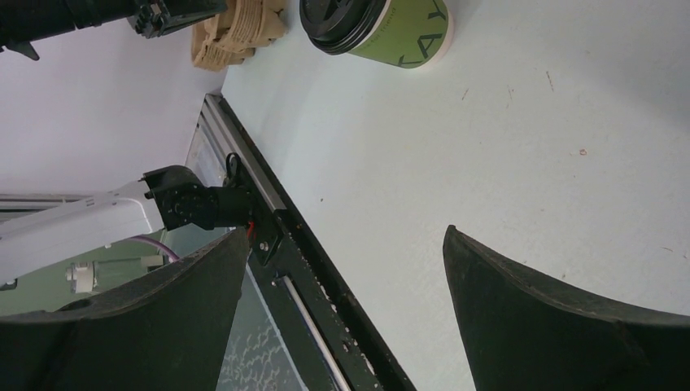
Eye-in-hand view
- gripper has to go right for the green cup? (yes/no)
= Yes
- How far is it, along the gripper's heading, from the fingertips to the green cup in m? Digits only.
= 0.180
- tool tip to the black lid, distance please
(Unit: m) Digits only.
= 0.180
